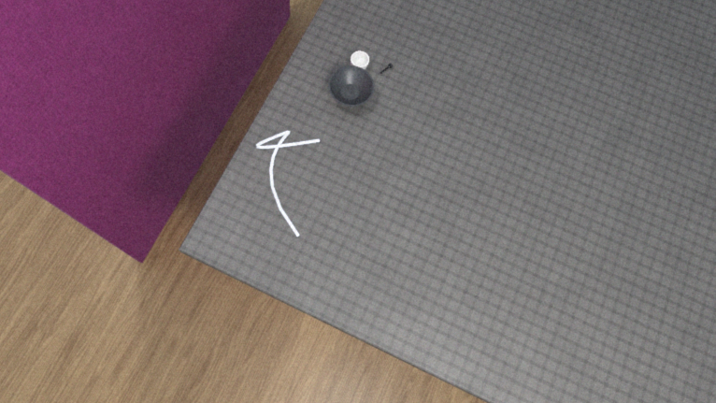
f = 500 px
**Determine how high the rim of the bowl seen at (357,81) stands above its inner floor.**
About 0.021 meters.

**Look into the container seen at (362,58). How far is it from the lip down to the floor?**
About 0.015 meters.

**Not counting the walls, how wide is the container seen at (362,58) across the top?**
About 0.030 meters.

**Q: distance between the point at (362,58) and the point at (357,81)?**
About 0.055 meters.

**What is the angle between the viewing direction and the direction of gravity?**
About 20 deg.

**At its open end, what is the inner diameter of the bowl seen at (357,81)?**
About 0.077 meters.

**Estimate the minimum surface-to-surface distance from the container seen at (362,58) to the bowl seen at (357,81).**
About 0.008 meters.

